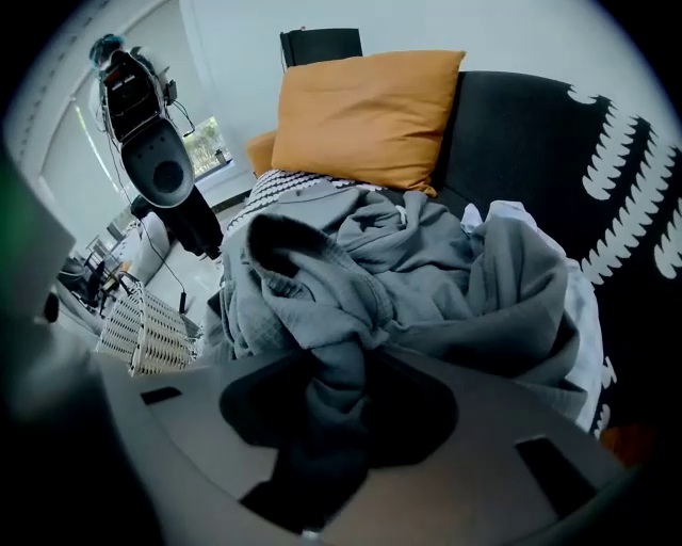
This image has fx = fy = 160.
Please report the distance between the lens and the spot at [426, 278]. Use a full sentence.
The z-distance from the camera to the spot at [426, 278] is 14.1 cm.
Compute the norm of the vector from the point at [317, 352] to the spot at [426, 278]. Use a full sentence.
The vector from the point at [317, 352] to the spot at [426, 278] has a length of 11.5 cm.
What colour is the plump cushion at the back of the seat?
The cushion is orange-tan.
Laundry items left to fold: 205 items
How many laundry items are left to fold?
205 items
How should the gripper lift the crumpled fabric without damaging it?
Pinch a fold and lift gently
How far does the point at [459, 271] lie from the point of view of this shot? Use a full sentence.
The depth of the point at [459, 271] is 14.4 cm.
I'd like the distance from the camera to the point at [218, 173]. Use a full sentence.
The point at [218, 173] appears at a camera distance of 120.5 cm.
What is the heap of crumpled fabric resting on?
A sofa
